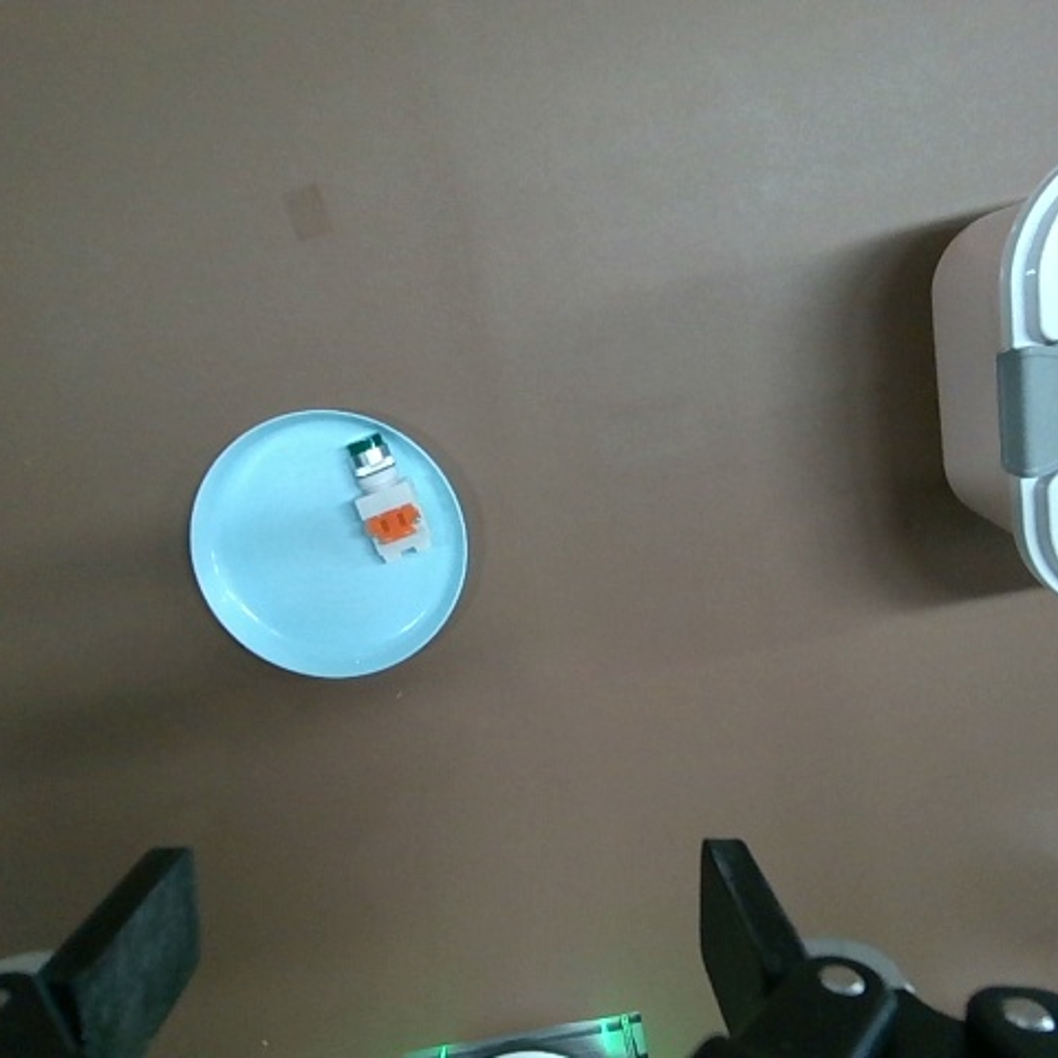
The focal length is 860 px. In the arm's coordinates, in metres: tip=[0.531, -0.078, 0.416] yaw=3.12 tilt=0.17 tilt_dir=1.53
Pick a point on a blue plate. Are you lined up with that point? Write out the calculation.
Blue plate: at (292, 574)
Where the gripper would land: (493, 470)
Error right in the picture ≈ -0.139 m
Error up in the picture ≈ -0.067 m
Picture right, in the arm's axes = (cos(yaw), sin(yaw)) = (cos(3.12), sin(3.12)) = (-1.000, 0.022)
Picture up, in the arm's axes = (-sin(yaw), cos(yaw)) = (-0.022, -1.000)
Move = error right · picture right + error up · picture up = -0.139 · (-1.000, 0.022) + (-0.067) · (-0.022, -1.000) = (0.140, 0.064) m
New position = tip + move = (0.531, -0.078) + (0.140, 0.064) = (0.671, -0.014) m
Length of the move = √(0.140² + 0.064²) = 0.154 m
Lined up (within 0.02 m)? 0.154 ≥ 0.02, so no
